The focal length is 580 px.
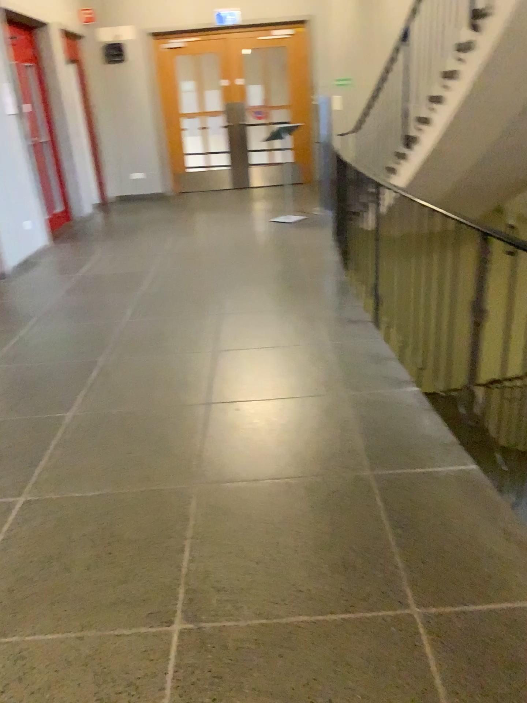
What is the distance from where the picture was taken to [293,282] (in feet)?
15.2

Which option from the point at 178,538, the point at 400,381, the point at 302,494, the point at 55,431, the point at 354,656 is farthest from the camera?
the point at 400,381

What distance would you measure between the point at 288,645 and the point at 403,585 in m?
0.40

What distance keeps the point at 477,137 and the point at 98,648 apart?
4286 millimetres

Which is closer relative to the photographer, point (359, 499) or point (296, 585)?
point (296, 585)

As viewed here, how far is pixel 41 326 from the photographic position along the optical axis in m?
4.14

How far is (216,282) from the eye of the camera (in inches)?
187

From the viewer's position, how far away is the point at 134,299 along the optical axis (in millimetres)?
4539

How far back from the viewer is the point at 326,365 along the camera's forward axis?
10.6 ft

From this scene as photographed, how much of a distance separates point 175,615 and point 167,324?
2.49 meters

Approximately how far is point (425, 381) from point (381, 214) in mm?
1098

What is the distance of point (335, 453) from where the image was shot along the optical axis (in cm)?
243

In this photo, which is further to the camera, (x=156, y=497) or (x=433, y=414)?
(x=433, y=414)

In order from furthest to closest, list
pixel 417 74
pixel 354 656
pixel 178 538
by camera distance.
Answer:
pixel 417 74 > pixel 178 538 > pixel 354 656

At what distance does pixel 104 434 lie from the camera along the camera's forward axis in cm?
272

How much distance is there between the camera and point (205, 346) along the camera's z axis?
3.60 meters

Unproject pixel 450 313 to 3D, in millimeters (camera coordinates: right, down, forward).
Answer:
(736, -120, 2283)

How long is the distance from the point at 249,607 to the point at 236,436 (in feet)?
3.14

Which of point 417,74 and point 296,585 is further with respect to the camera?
point 417,74

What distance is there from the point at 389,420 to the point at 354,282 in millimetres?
1853

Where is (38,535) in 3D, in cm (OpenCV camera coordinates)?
(-80, 69, 209)

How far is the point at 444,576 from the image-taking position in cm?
177

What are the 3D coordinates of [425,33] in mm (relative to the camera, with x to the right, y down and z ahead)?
(1164, -2217, 4156)
